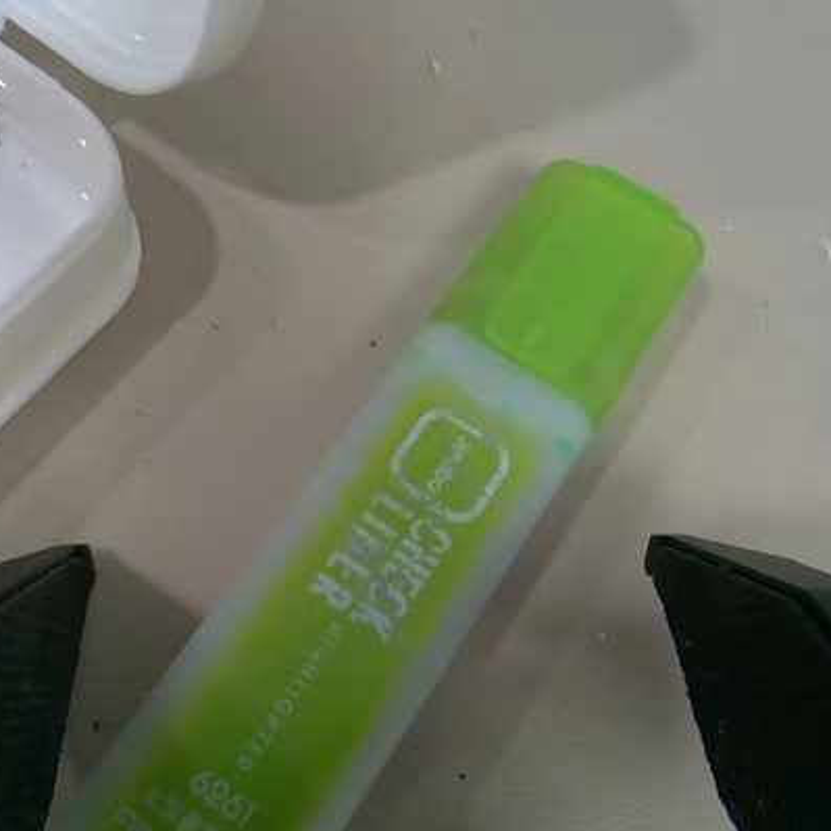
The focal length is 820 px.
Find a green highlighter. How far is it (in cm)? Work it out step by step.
Position in the image: (394, 565)
Edge pixels: (286, 518), (465, 636)
Span in the image = √((465 - 286)² + (636 - 518)²) = 214 px
True span ≈ 2.4 cm
Depth = focal length × true span / span in the image = 820 × 2.4 / 214 = 9.2 cm
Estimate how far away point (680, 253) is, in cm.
10.9
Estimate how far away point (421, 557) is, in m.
0.09
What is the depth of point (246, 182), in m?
0.12
